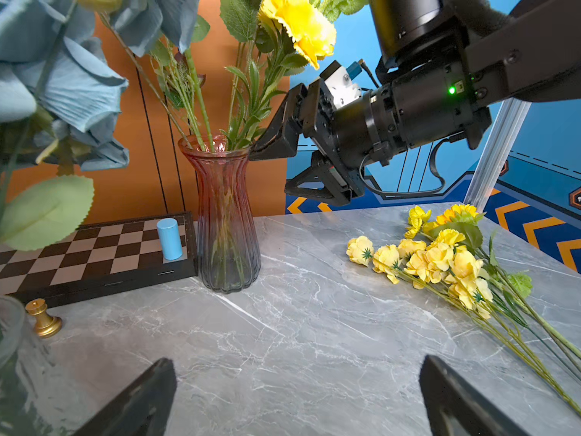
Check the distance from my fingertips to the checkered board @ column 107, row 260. About 434mm
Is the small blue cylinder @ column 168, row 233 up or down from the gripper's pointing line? Down
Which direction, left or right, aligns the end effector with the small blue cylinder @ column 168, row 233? Left
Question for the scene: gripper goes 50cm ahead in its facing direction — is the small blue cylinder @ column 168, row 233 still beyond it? No
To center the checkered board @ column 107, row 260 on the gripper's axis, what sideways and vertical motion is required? 304mm to the left, then 142mm down
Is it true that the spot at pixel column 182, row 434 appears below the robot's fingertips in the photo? Yes
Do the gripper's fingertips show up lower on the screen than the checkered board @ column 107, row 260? Yes
